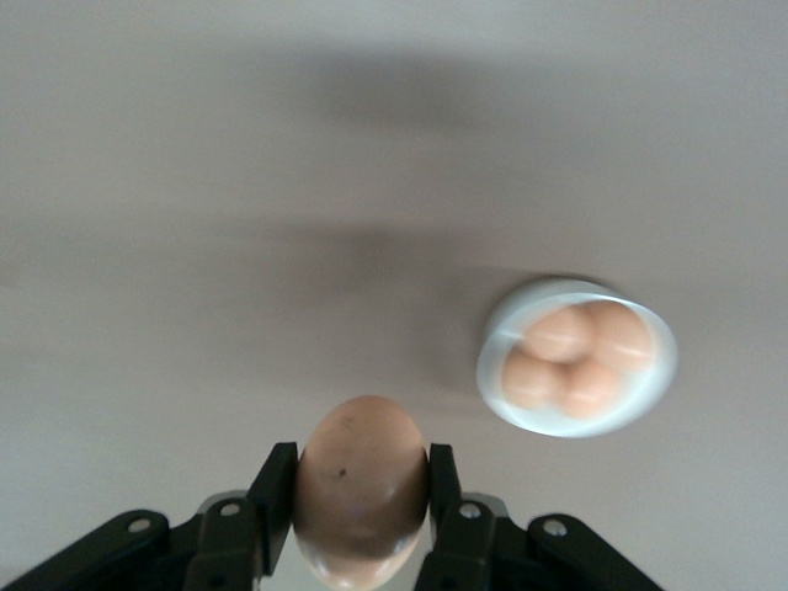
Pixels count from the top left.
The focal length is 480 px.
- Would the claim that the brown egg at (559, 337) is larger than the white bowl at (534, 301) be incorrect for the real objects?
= yes
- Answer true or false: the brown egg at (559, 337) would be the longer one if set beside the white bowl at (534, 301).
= false
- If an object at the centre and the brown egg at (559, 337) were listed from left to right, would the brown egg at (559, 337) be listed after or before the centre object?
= after
